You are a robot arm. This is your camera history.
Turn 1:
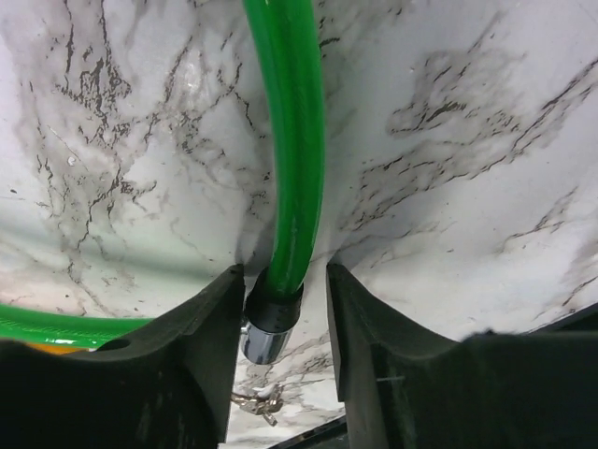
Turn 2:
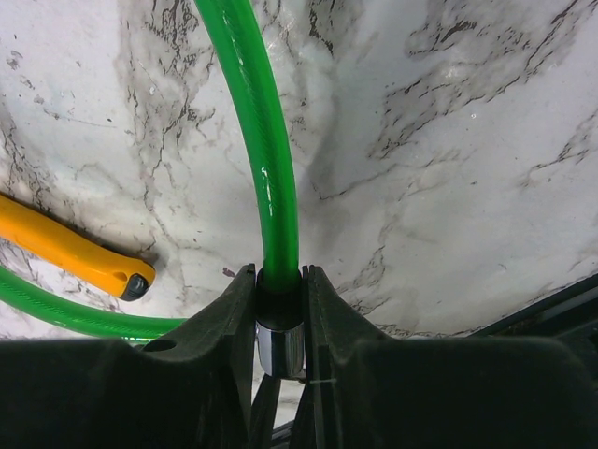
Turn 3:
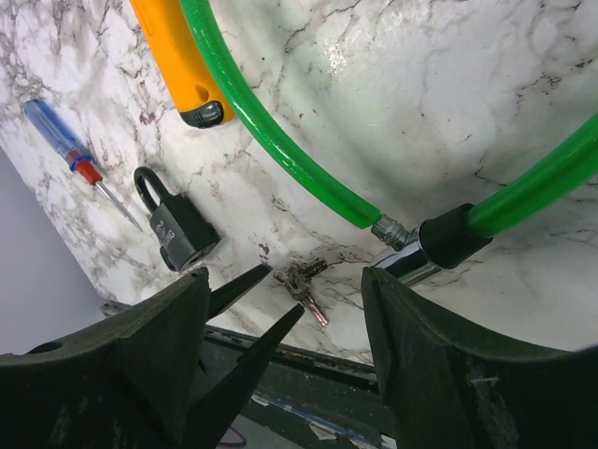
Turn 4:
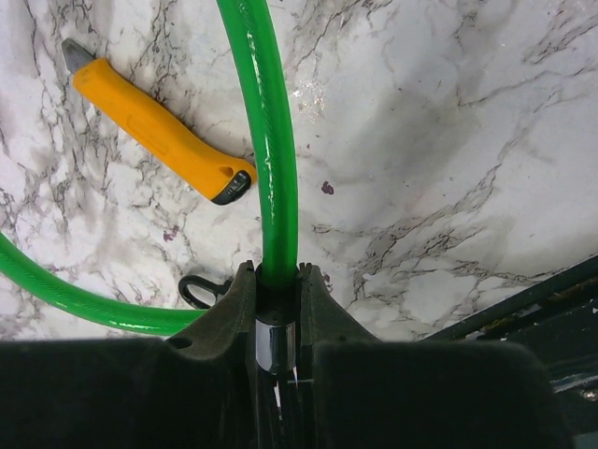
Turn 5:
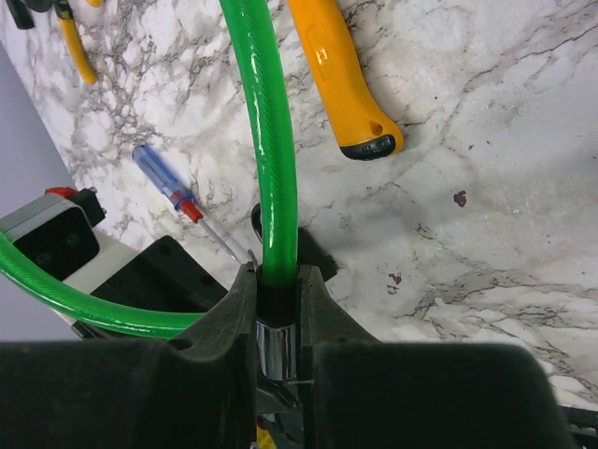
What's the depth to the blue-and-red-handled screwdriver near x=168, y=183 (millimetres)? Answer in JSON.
{"estimate_mm": 397}
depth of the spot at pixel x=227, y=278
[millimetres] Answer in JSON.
{"estimate_mm": 426}
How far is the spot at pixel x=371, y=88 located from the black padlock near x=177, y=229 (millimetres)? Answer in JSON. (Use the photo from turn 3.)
{"estimate_mm": 184}
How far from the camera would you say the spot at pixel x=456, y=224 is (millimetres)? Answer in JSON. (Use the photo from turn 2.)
{"estimate_mm": 160}
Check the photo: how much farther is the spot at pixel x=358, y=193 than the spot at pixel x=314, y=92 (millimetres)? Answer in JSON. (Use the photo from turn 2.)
{"estimate_mm": 27}
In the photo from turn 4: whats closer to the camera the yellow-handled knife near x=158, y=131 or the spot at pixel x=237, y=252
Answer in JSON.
{"estimate": "yellow-handled knife near x=158, y=131"}
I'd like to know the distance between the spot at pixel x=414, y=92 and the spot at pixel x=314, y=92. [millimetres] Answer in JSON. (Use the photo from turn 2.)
{"estimate_mm": 35}
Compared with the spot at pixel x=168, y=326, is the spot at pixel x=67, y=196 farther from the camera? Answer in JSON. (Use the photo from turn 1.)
{"estimate": true}
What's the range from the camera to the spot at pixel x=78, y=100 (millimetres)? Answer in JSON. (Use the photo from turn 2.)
{"estimate_mm": 160}
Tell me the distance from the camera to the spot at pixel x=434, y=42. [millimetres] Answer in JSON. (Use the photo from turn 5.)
{"estimate_mm": 186}
